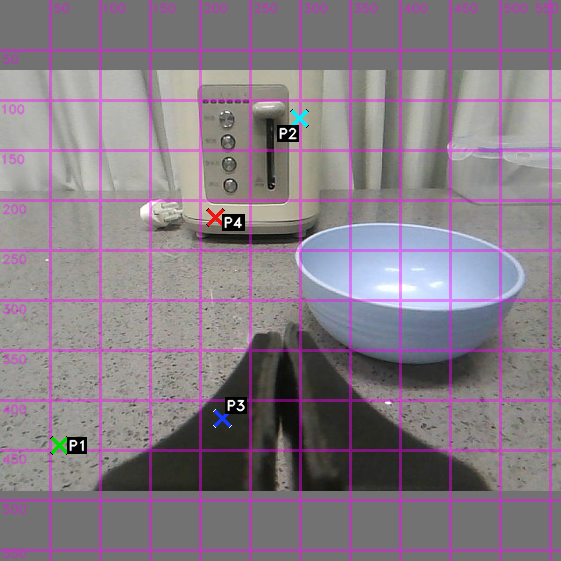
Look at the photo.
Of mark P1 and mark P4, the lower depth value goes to mark P1.
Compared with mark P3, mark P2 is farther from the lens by 326 mm.
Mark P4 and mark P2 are 126 mm apart.
